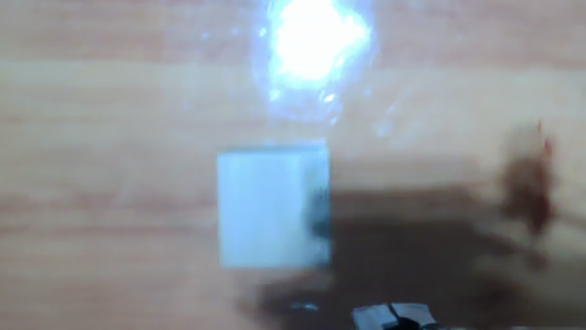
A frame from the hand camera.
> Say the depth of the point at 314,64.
35.9 centimeters
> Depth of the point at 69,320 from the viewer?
37.5 centimeters
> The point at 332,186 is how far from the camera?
36.4 centimeters
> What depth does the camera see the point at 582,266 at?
36.2 centimeters
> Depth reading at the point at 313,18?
35.7 centimeters
